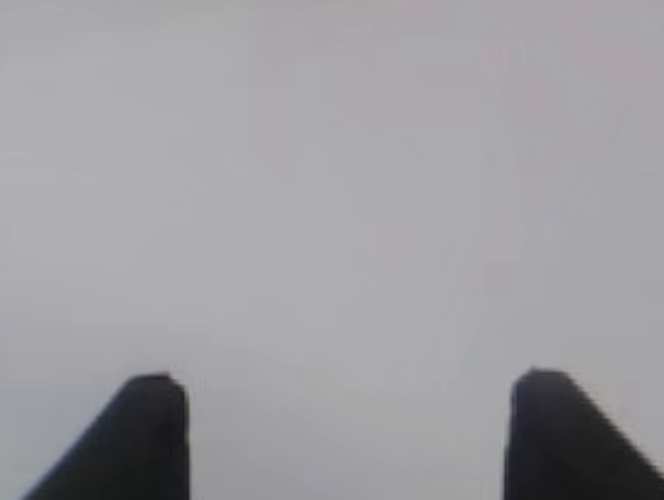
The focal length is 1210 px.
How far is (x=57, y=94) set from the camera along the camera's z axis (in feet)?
1.390

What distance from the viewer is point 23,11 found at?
0.424 metres

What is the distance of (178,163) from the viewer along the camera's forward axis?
1.400ft

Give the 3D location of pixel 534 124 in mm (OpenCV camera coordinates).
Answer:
(75, -46, 442)

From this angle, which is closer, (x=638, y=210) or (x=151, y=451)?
(x=151, y=451)

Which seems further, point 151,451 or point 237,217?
point 237,217

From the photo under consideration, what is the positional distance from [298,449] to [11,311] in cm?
11.0

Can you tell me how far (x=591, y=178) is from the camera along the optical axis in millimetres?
443

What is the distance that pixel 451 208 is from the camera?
0.437 meters

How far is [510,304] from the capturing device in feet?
1.434

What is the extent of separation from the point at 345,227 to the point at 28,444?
0.429ft

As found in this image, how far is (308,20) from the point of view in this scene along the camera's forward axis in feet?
1.428

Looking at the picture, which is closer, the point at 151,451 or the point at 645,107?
the point at 151,451

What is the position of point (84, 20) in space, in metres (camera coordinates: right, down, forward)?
(-0.088, -0.082, 0.426)

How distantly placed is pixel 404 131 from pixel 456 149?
0.065ft

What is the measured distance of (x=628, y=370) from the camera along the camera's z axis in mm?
441

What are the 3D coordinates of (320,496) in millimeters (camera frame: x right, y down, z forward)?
(-4, 84, 426)

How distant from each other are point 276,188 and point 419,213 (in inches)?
2.05

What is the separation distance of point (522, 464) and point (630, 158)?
35.0 cm

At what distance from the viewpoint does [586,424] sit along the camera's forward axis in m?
0.108

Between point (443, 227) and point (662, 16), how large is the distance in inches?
4.60
